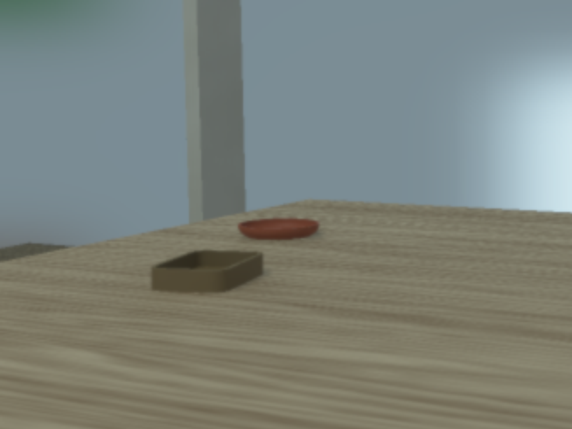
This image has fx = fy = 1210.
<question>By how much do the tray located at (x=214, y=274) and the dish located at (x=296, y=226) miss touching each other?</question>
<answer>about 0.111 meters</answer>
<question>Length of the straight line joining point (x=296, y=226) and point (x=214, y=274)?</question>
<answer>about 0.229 meters</answer>
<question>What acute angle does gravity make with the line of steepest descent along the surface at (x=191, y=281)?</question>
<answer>about 0 degrees</answer>
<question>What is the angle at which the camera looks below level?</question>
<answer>about 7 degrees</answer>
